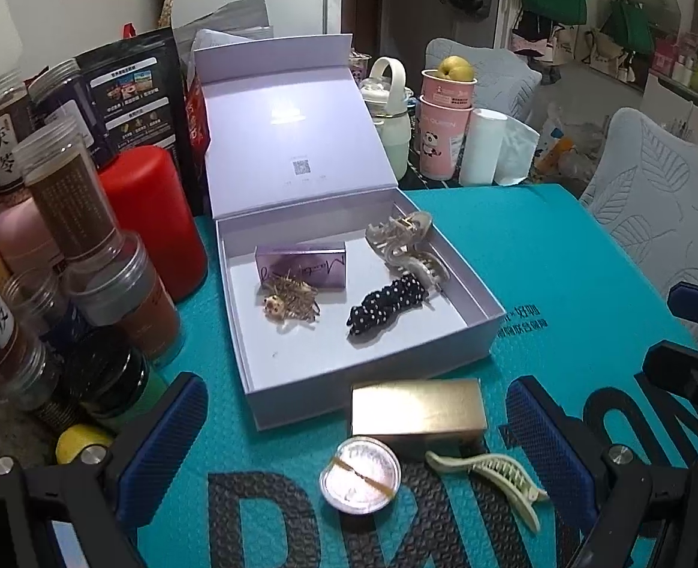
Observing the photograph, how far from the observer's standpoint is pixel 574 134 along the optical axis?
1.787m

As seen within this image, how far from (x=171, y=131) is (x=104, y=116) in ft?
0.303

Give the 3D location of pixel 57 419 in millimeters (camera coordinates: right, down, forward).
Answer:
(-231, 110, 209)

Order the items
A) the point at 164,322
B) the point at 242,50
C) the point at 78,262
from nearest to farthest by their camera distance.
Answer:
the point at 78,262 → the point at 164,322 → the point at 242,50

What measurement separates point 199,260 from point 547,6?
2.017m

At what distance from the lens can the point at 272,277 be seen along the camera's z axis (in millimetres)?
364

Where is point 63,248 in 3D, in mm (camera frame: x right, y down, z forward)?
(-226, -25, 226)

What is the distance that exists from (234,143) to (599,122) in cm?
233.6

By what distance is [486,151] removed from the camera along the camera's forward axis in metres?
0.532

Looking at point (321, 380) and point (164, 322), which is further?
point (164, 322)

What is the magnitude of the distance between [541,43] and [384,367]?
2.079 m

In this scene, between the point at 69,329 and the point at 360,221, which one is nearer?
the point at 69,329

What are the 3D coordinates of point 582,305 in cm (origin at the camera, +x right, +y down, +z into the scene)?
(27.7, 2.8, 37.4)

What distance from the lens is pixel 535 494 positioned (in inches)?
8.42

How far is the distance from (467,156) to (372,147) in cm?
19.8

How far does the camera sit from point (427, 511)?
230mm

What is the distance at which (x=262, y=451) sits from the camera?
0.262 metres

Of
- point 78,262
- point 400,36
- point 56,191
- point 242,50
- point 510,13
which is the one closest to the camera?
point 56,191

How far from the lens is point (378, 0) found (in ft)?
9.816

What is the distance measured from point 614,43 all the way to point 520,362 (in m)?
2.574

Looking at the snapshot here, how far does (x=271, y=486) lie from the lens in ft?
0.793

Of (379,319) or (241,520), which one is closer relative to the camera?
(241,520)

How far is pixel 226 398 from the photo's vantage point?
0.965ft
